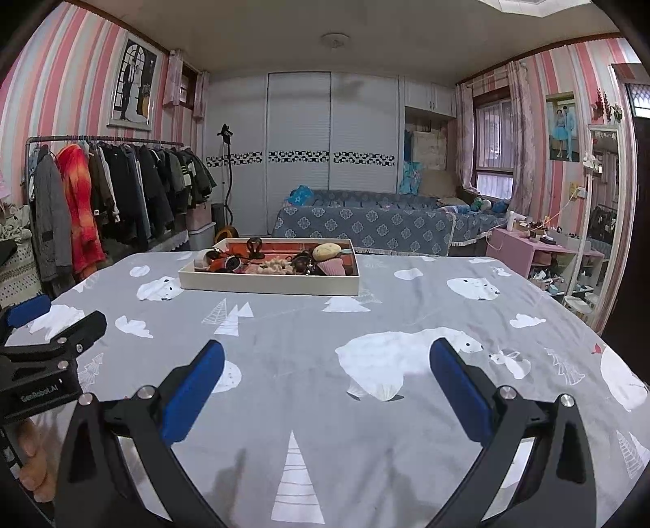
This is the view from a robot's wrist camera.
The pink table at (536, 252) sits 1.32 m from the camera.
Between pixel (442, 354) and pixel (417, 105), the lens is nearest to pixel (442, 354).
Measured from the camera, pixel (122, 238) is 1.43 m away.
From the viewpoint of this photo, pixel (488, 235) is 1.71 m away.
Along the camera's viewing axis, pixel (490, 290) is 0.41 m out.
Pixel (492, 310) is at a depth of 0.34 m.
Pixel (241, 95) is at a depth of 2.95 m.
